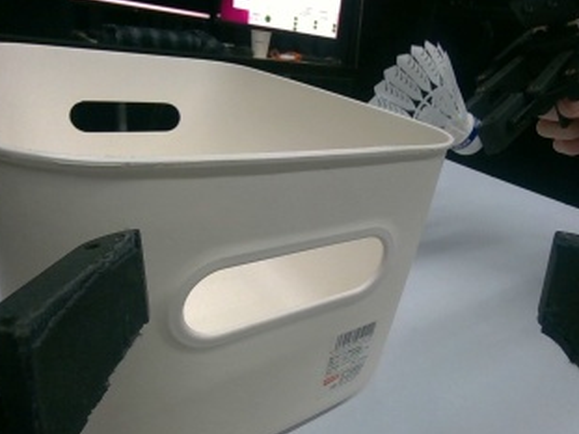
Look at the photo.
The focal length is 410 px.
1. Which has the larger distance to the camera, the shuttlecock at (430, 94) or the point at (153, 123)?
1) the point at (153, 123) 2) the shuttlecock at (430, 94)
1) the point at (153, 123)
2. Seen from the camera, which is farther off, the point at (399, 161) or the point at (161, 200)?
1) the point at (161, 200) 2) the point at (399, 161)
2) the point at (399, 161)
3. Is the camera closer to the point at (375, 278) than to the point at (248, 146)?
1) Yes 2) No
1) Yes
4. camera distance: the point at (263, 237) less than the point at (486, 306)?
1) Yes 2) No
1) Yes
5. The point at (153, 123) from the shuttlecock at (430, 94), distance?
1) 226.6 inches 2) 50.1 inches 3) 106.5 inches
2) 50.1 inches
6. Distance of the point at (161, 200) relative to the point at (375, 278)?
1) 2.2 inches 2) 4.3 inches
2) 4.3 inches
